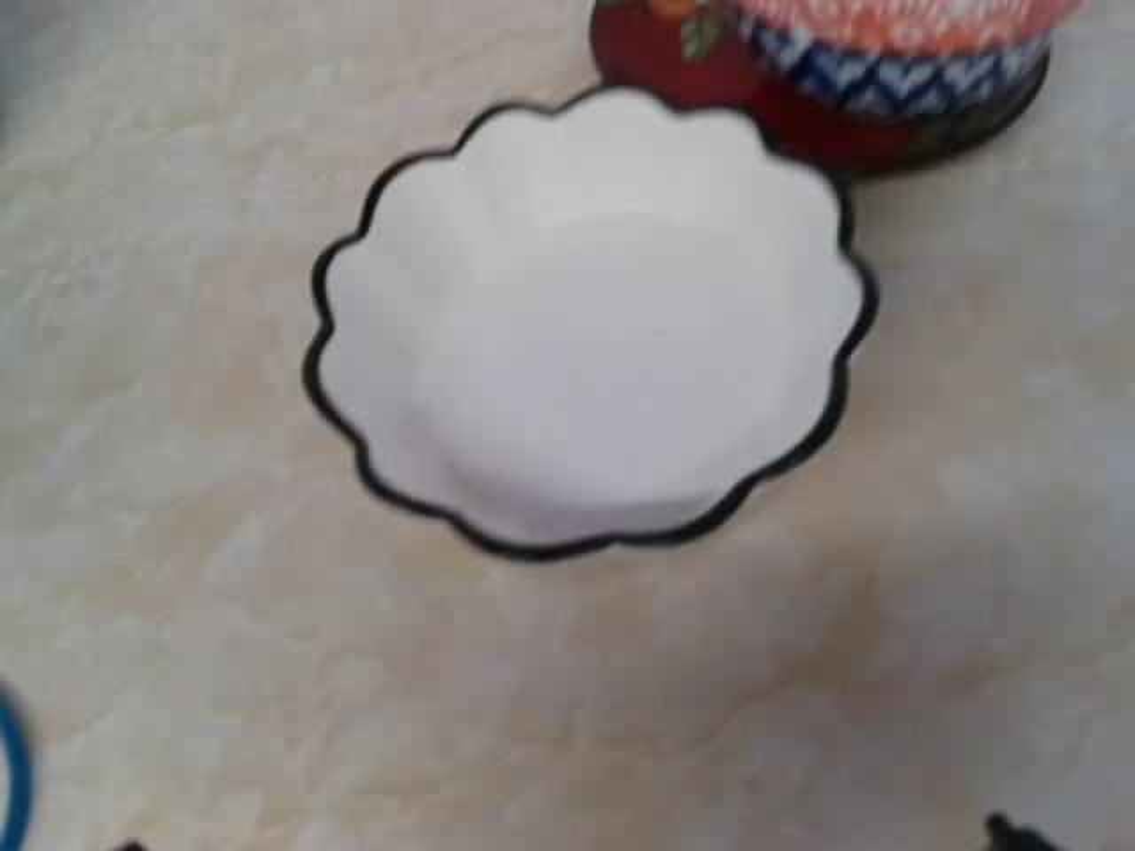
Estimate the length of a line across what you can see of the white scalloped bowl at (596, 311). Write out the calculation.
Real size ≈ 13.8 cm
Edges: (309, 360), (871, 284)
Apparent size = √((871 - 309)² + (360 - 284)²) = 567 px
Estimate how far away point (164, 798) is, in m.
0.22
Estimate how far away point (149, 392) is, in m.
0.28
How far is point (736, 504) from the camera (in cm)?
18.7
